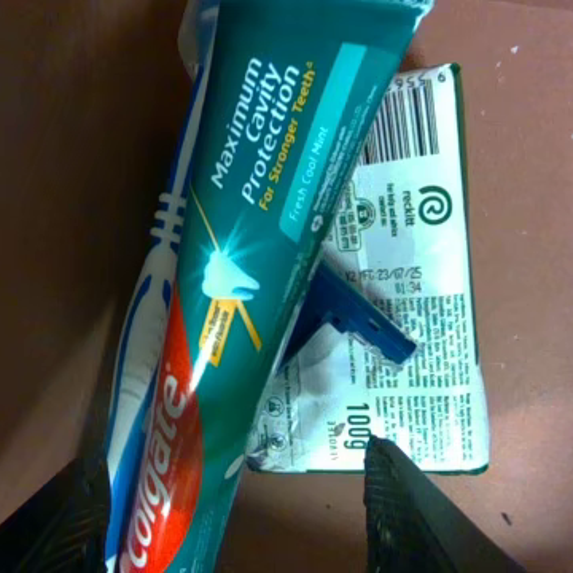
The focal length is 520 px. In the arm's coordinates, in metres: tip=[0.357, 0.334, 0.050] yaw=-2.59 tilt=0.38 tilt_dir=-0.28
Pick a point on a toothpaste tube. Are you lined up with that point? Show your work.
Toothpaste tube: at (307, 54)
Where the gripper would land: (219, 469)
Offset right in the picture ≈ 0.015 m
Offset up in the picture ≈ 0.070 m
Picture right, in the arm's axes = (cos(yaw), sin(yaw)) = (cos(-2.59), sin(-2.59)) = (-0.852, -0.524)
Picture up, in the arm's axes = (-sin(yaw), cos(yaw)) = (0.524, -0.852)
Move = offset right × picture right + offset up × picture up = 0.015 × (-0.852, -0.524) + 0.070 × (0.524, -0.852) = (0.024, -0.068) m
New position = tip + move = (0.357, 0.334) + (0.024, -0.068) = (0.381, 0.266) m
Length of the move = √(0.024² + (-0.068)²) = 0.072 m
Lined up (within 0.02 m)? 0.072 ≥ 0.02, so no
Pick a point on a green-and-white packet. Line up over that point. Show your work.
Green-and-white packet: at (343, 397)
Where the gripper would land: (219, 469)
Offset right in the picture ≈ 0.022 m
Offset up in the picture ≈ 0.007 m
Picture right, in the arm's axes = (cos(yaw), sin(yaw)) = (cos(-2.59), sin(-2.59)) = (-0.852, -0.524)
Picture up, in the arm's axes = (-sin(yaw), cos(yaw)) = (0.524, -0.852)
Move = offset right × picture right + offset up × picture up = 0.022 × (-0.852, -0.524) + 0.007 × (0.524, -0.852) = (-0.015, -0.017) m
New position = tip + move = (0.357, 0.334) + (-0.015, -0.017) = (0.342, 0.317) m
Length of the move = √((-0.015)² + (-0.017)²) = 0.023 m
Lined up already (within 0.02 m)? 0.023 ≥ 0.02, so no
